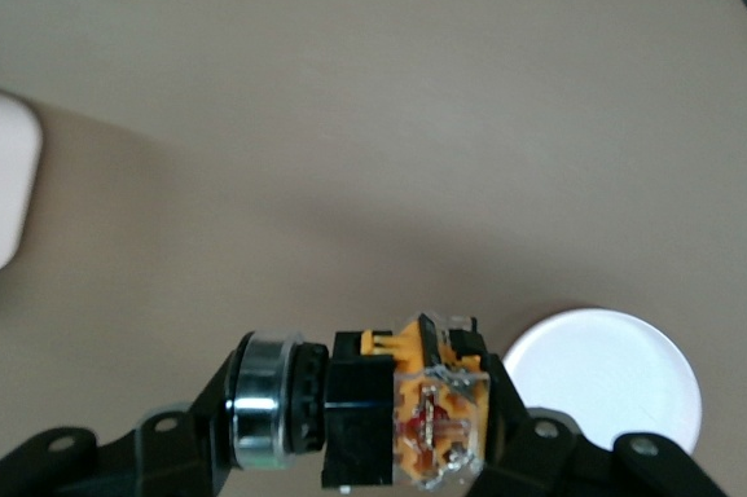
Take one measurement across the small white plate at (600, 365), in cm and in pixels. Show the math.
Actual size ≈ 17.6 cm
Opposite edges: (528, 331), (699, 428)
Size in pixels = √((699 − 528)² + (428 − 331)²) = 197 px
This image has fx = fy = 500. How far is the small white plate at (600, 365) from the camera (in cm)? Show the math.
Distance = focal length × actual size / size in pixels = 500 × 17.6 / 197 = 44.7 cm
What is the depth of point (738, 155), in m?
0.46
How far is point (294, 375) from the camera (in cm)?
13.0
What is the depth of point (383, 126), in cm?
49.6
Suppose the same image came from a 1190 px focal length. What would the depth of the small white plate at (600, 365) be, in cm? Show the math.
Distance = focal length × actual size / size in pixels = 1190 × 17.6 / 197 = 106.3 cm
